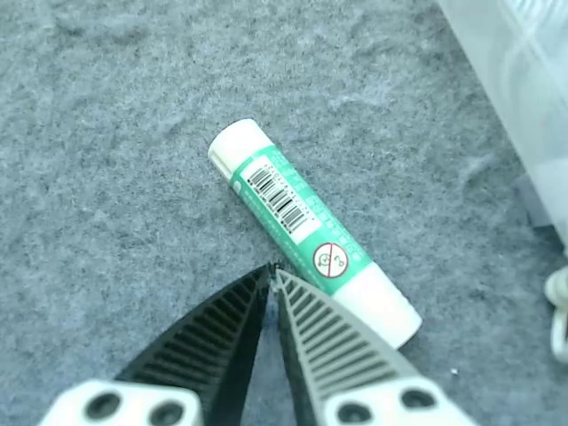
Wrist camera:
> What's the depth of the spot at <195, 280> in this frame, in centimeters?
around 14.2 cm
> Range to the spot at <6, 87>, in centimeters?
around 16.6 cm
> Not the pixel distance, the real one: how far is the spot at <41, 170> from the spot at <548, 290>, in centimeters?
around 18.2 cm
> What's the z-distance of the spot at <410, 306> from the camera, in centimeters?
around 11.6 cm
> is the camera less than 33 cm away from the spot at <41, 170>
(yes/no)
yes
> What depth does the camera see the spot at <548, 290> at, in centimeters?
around 11.7 cm
